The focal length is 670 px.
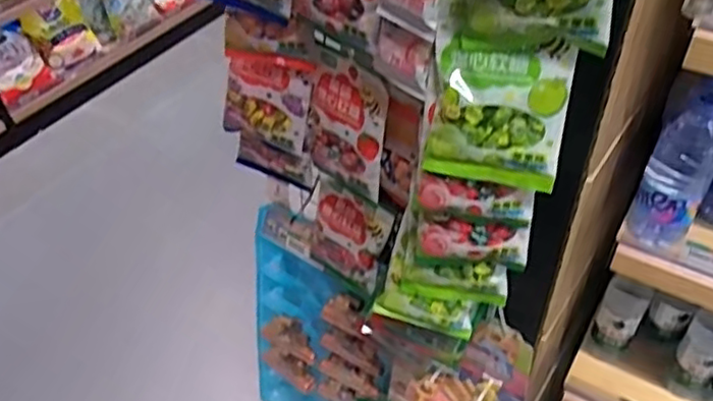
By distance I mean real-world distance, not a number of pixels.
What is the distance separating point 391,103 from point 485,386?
0.482m

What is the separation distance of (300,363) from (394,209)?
54.3 cm

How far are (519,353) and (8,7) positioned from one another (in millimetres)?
2240

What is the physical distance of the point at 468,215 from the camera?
0.740m

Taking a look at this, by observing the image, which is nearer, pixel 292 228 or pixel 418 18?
pixel 418 18

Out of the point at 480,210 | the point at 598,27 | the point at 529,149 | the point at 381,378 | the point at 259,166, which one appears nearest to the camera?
the point at 598,27

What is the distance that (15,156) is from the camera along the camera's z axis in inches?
97.60

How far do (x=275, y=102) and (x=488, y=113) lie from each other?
35.1 cm

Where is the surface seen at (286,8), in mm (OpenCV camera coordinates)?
(-83, -227, 799)

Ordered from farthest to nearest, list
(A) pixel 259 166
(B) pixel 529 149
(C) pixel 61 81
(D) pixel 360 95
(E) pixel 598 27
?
(C) pixel 61 81 > (A) pixel 259 166 > (D) pixel 360 95 > (B) pixel 529 149 > (E) pixel 598 27

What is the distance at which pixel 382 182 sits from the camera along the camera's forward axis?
2.863 ft

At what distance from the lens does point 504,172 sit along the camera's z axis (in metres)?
0.688

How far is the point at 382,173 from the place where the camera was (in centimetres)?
86.5

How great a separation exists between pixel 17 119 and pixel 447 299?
6.986 feet

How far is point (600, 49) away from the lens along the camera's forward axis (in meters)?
0.587

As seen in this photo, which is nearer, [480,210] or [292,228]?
[480,210]

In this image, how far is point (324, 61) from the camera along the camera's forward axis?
85.2 centimetres

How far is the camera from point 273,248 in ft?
3.911

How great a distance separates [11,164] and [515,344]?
2166 millimetres

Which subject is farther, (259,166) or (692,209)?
(259,166)

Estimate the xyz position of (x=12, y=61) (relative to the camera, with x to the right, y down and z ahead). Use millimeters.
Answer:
(-1274, -515, 2498)

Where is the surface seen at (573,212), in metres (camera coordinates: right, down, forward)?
(0.249, 0.013, 0.773)

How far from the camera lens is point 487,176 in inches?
27.34
